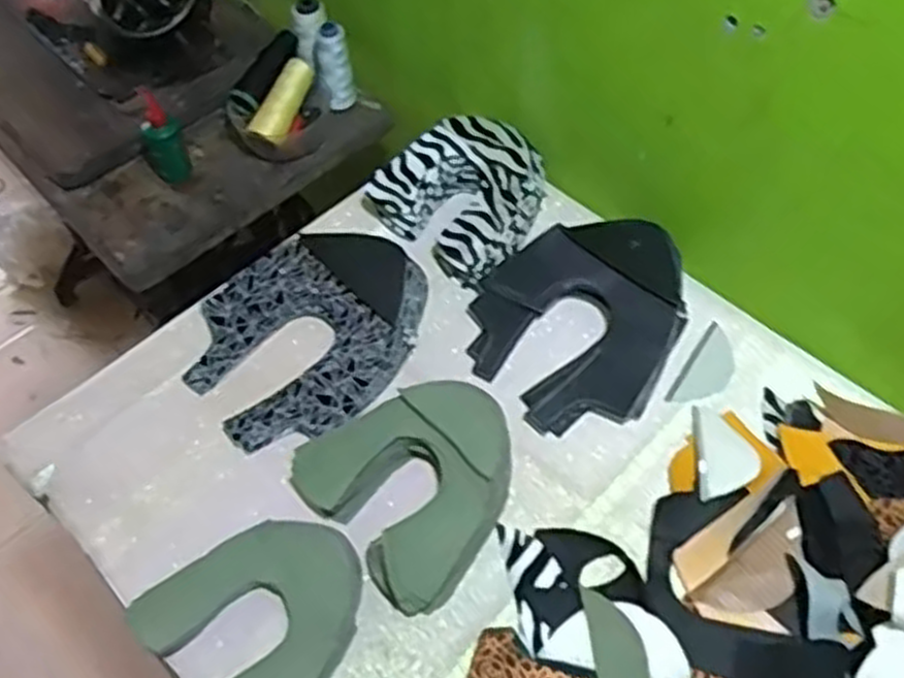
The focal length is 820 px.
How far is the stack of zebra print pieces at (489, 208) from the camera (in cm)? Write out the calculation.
Edges: (401, 240), (514, 127)
Actual size ≈ 17.4 cm
Apparent size = √((514 - 401)² + (240 - 127)²) = 160 px
Depth = focal length × actual size / apparent size = 820 × 17.4 / 160 = 89.2 cm
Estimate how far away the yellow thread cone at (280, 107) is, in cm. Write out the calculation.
Edges: (310, 64), (261, 140)
Actual size ≈ 10.9 cm
Apparent size = √((310 - 261)² + (140 - 64)²) = 90 px
Depth = focal length × actual size / apparent size = 820 × 10.9 / 90 = 99.3 cm
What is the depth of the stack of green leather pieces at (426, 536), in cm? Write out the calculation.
Edges: (300, 446), (438, 609)
Actual size ≈ 18.5 cm
Apparent size = √((438 - 300)² + (609 - 446)²) = 214 px
Depth = focal length × actual size / apparent size = 820 × 18.5 / 214 = 70.9 cm
